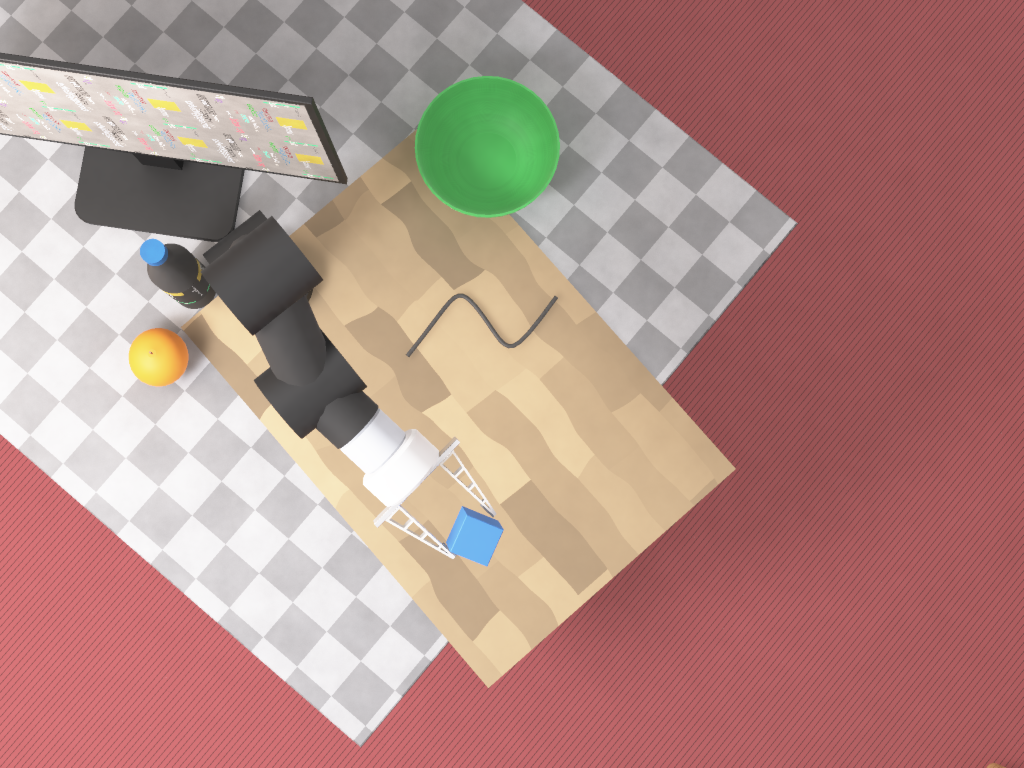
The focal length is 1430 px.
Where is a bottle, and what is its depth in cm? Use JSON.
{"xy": [177, 273], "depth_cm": 177.0}
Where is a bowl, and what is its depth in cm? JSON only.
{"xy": [487, 146], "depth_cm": 195.5}
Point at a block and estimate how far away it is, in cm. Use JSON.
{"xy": [474, 536], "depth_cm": 155.3}
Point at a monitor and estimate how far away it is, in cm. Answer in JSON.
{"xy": [162, 141], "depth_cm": 176.7}
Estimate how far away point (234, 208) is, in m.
1.94
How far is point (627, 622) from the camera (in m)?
2.48
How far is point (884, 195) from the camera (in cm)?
257.0
